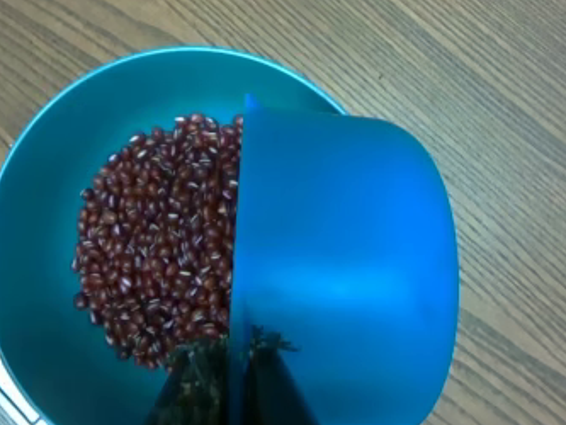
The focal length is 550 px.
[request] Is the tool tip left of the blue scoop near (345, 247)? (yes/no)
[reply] yes
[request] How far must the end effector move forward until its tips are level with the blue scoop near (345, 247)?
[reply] Estimated 0.01 m.
